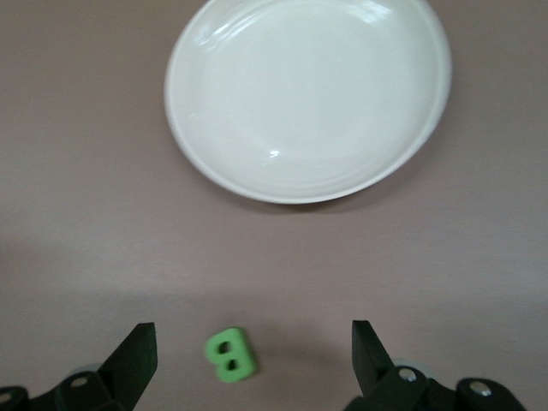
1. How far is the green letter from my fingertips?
Approx. 7.0cm
